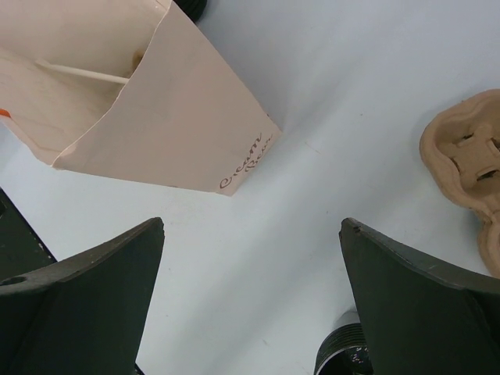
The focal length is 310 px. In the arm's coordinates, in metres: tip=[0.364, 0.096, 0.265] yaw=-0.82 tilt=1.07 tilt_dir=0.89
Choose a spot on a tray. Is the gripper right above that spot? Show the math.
Tray: pixel (468, 160)
Spot straight below the gripper: (304, 232)
Gap right in the picture: about 0.180 m
Gap up in the picture: about 0.073 m
Picture right, in the arm's axes = (cos(yaw), sin(yaw)) = (cos(-0.82), sin(-0.82)) = (0.682, -0.731)
Picture up, in the arm's axes = (-sin(yaw), cos(yaw)) = (0.731, 0.682)
Move = gap right * picture right + gap up * picture up = 0.180 * (0.682, -0.731) + 0.073 * (0.731, 0.682) = (0.176, -0.082) m
Target = tip + move = (0.364, 0.096) + (0.176, -0.082) = (0.540, 0.014) m
Distance to move = sqrt(0.176^2 + (-0.082)^2) = 0.194 m
Lined up (within 0.02 m)? 0.194 >= 0.02, so no
